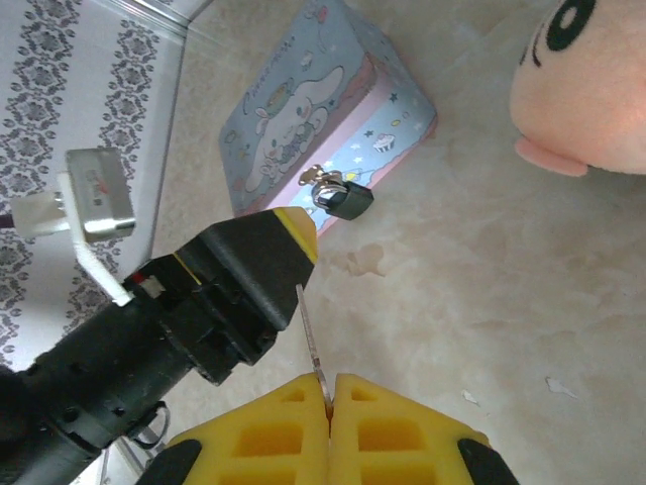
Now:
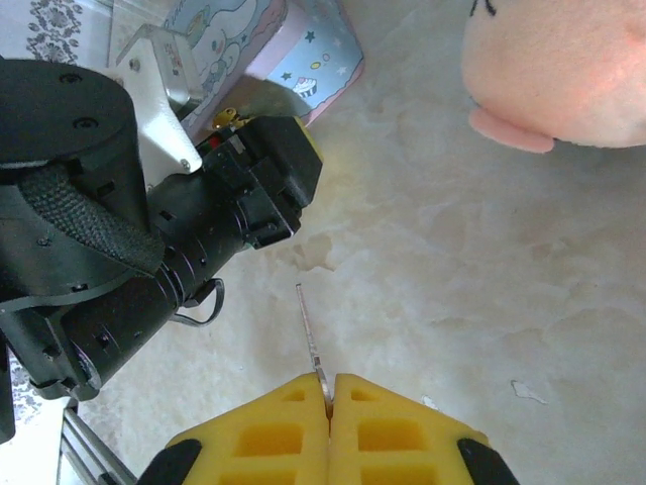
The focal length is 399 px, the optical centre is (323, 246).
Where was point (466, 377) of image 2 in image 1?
[504, 373]
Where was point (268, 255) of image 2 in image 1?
[323, 261]
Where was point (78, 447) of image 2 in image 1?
hidden
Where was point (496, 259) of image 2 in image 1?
[534, 269]
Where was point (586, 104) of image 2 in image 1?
[613, 138]
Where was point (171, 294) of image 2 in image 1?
moved
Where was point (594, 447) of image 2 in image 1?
[620, 438]
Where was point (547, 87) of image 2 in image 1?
[581, 124]
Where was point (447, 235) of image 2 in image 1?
[491, 247]
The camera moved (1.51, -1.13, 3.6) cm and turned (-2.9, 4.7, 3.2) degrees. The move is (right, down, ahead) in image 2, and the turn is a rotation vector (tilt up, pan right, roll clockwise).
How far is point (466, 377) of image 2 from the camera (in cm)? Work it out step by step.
In image 1: (504, 373)
Lens distortion: small
Without the rotation = (504, 373) rotated by (2.9, -4.7, -3.2) degrees = (470, 338)
Disparity in y = 338 − 377 = -39 px
Pixels from centre = 338 − 246 = 92 px
Depth = (focal length × move down − pixels from centre × move ahead) / disparity = (399 × (-1.13) − 92 × 3.6) / (-39) = (-450.87 − 331.2) / (-39) = -782.07 / (-39) = 20.1 cm
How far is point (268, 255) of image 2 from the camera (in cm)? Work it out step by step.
In image 1: (323, 261)
Lens distortion: small
Without the rotation = (323, 261) rotated by (2.9, -4.7, -3.2) degrees = (290, 242)
Disparity in x = 290 − 268 = 22 px
Pixels from centre = 290 − 323 = -33 px
Depth = (focal length × move right − pixels from centre × move ahead) / disparity = (399 × 1.51 − (-33) × 3.6) / 22 = (602.49 − (-118.8)) / 22 = 721.29 / 22 = 32.8 cm
